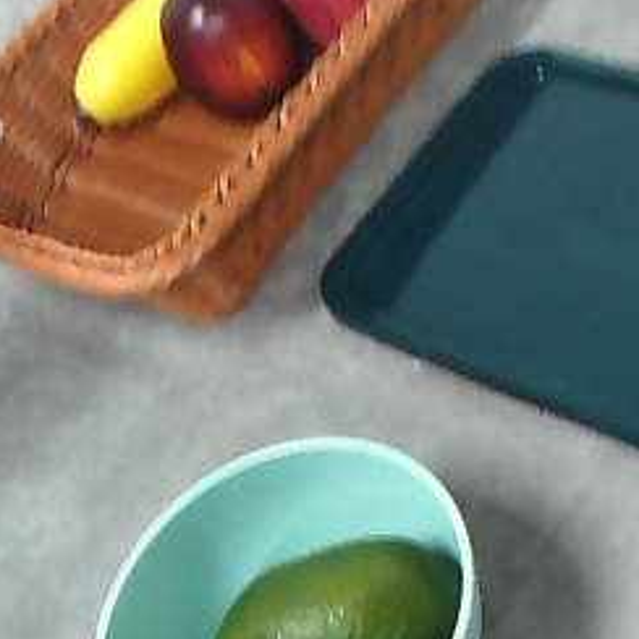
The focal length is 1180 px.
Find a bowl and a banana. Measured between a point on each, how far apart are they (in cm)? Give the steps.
Bowl: pixel (286, 501), depth: about 39.1 cm
Banana: pixel (124, 77), depth: about 54.9 cm
Gap in the image plane: about 21.3 cm
Depth gap = 54.9 - 39.1 = 15.8 cm
Straight-line distance = sqrt(gap in the image plane^2 + depth gap^2) = sqrt(21.3^2 + 15.8^2) = 26.5 cm
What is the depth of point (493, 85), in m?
0.525
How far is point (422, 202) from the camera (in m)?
0.499
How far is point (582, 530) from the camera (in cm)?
39.4
